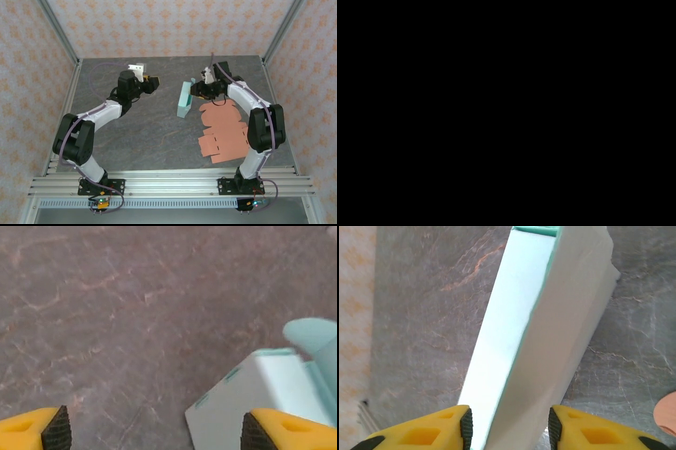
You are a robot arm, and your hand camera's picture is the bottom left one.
(1) The distance from the gripper fingertips to the box seen at column 282, row 391 is what? Give it in millimetres. Leave out the unit.
Solution: 164
